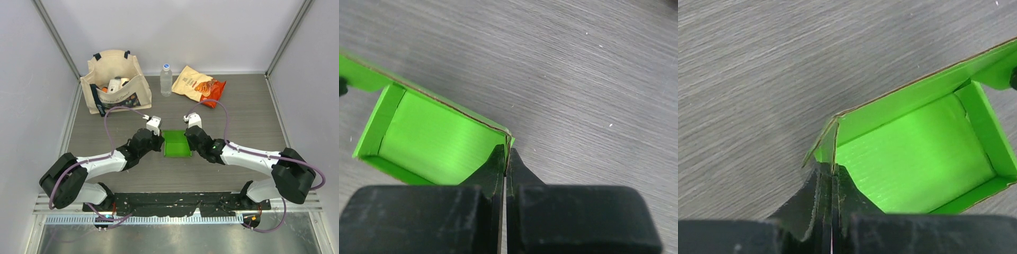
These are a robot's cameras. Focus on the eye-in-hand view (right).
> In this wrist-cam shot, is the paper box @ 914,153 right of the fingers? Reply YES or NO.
YES
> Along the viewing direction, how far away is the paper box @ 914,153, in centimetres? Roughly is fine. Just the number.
23
